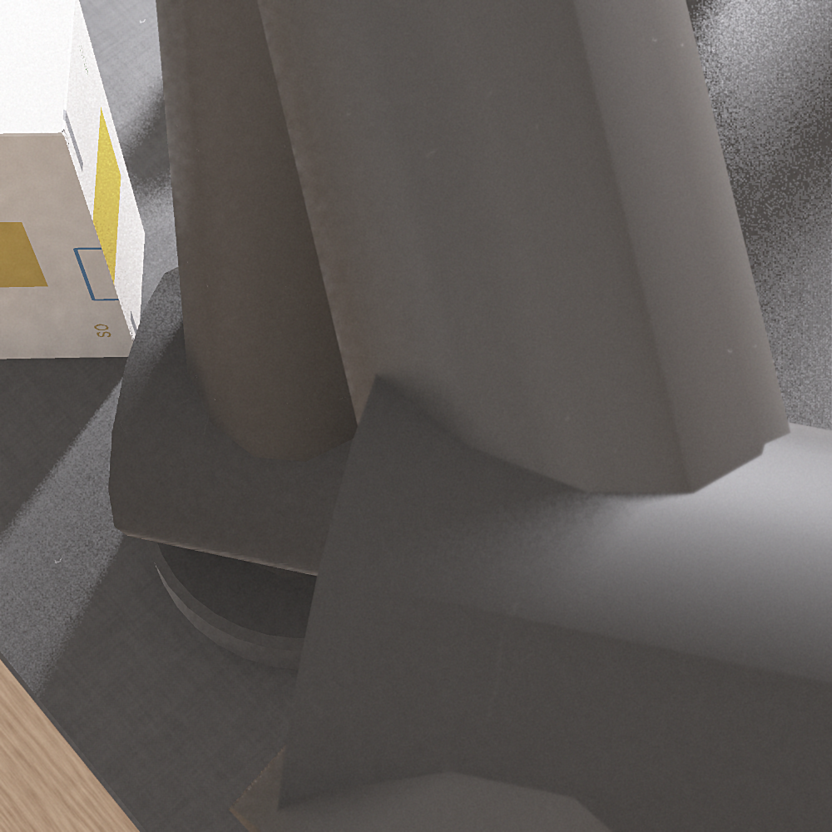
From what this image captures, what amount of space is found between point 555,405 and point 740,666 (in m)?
0.053

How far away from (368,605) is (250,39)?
20.2 centimetres

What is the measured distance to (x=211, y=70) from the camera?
17.06 inches

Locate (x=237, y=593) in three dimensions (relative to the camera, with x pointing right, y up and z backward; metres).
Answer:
(-0.071, -0.070, -0.642)

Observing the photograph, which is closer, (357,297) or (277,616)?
(357,297)

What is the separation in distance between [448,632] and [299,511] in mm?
305

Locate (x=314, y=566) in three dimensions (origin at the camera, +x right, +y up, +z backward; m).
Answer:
(-0.037, -0.054, -0.586)

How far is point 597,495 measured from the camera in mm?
274

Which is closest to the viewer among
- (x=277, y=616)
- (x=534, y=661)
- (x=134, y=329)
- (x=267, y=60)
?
(x=534, y=661)

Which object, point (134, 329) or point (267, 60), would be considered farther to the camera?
point (134, 329)

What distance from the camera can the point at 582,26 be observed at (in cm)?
27.9

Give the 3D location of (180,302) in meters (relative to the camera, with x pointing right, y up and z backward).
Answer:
(-0.084, 0.041, -0.580)

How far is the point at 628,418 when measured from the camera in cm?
27.6

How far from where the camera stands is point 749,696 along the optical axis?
10.28 inches

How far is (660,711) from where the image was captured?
0.861 ft

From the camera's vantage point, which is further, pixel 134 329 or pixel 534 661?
pixel 134 329

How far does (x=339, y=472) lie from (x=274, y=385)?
46 millimetres

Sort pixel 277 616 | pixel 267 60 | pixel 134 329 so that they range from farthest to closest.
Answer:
pixel 134 329
pixel 277 616
pixel 267 60

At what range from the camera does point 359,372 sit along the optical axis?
0.302 metres

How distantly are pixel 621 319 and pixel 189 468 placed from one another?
313 mm

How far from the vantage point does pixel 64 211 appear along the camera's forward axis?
2.009 ft

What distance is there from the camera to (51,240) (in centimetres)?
63.1

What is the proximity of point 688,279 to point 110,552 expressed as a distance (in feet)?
1.467
